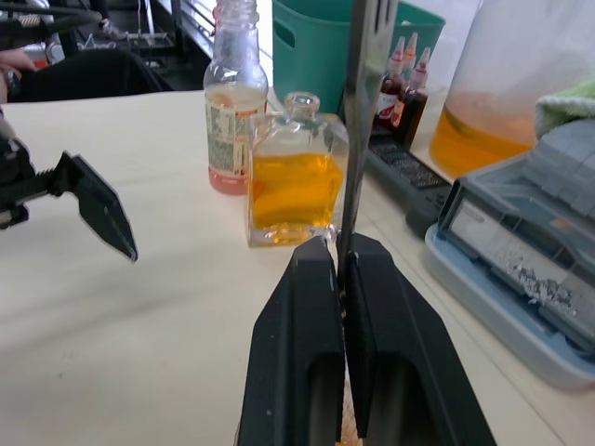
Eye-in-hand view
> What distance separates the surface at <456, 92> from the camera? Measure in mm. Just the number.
465
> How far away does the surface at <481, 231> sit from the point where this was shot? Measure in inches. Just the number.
12.5
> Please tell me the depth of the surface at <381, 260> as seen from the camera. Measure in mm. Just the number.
76
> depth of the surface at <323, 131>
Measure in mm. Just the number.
305
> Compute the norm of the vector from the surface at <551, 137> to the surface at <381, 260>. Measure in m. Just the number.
0.312
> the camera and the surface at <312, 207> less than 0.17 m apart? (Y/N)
N
